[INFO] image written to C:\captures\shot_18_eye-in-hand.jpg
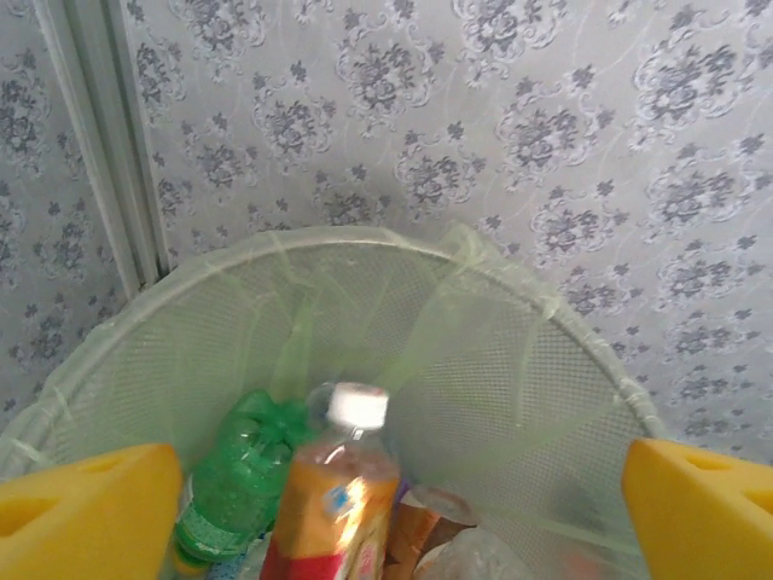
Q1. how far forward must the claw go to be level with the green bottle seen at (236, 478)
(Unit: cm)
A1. 12.5

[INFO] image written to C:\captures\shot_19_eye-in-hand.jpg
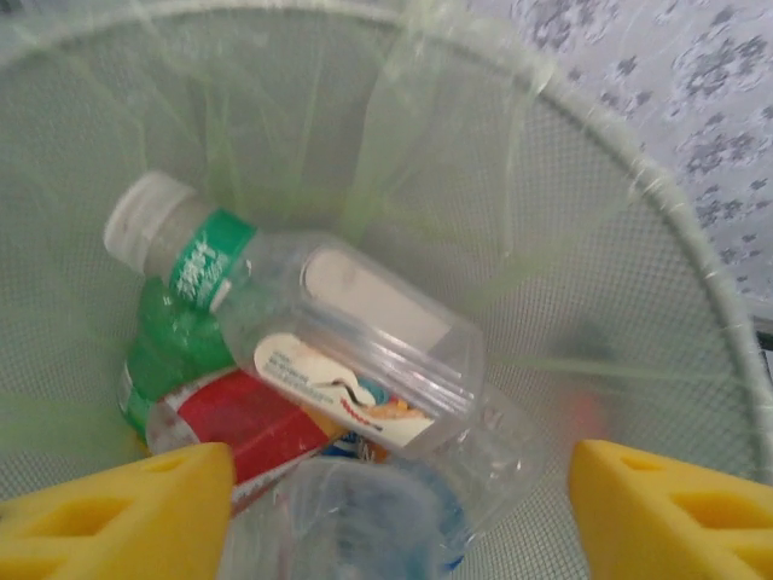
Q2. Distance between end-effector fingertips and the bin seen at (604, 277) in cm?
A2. 13.2

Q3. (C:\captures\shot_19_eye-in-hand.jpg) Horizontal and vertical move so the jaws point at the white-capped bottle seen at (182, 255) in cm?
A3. 8.4 left, then 0.5 up

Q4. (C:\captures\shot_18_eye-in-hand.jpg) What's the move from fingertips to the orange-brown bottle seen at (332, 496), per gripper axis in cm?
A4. 3.2 left, then 11.8 down, then 9.6 forward

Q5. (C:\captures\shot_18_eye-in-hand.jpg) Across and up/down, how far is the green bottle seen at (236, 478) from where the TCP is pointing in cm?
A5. 9.1 left, then 13.9 down

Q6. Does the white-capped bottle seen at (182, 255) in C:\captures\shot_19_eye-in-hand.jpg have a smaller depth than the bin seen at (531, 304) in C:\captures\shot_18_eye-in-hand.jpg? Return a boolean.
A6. true

